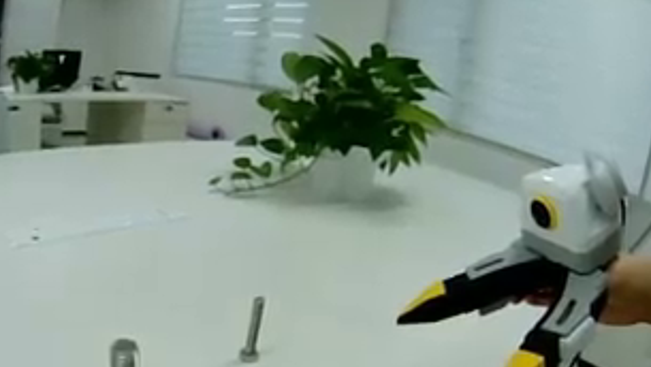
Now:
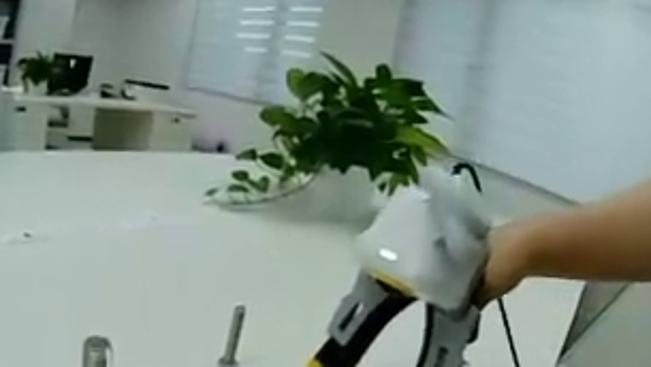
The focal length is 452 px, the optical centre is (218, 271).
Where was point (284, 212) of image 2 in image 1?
[289, 196]
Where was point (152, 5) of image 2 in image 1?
out of view
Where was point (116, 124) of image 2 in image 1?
[109, 117]
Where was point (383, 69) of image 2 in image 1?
[377, 48]
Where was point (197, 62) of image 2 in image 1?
[186, 50]
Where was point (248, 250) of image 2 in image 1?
[257, 238]
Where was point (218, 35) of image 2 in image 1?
[206, 21]
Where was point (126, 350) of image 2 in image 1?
[150, 350]
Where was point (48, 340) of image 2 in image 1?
[68, 343]
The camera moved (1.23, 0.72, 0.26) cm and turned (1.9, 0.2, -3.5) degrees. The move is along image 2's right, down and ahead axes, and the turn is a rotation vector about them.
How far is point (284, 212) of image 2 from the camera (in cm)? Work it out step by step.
Match in image 1: (289, 196)
Lens distortion: small
With the camera's turn undone = (289, 196) rotated by (-1.9, -0.2, 3.5) degrees = (291, 216)
Parallax in x = 291 − 284 = 7 px, too small to triangulate
Depth by eye ≈ 94.4 cm
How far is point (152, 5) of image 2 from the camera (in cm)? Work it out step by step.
Match in image 1: out of view, so can't triangulate
Depth by eye ≈ 464.6 cm
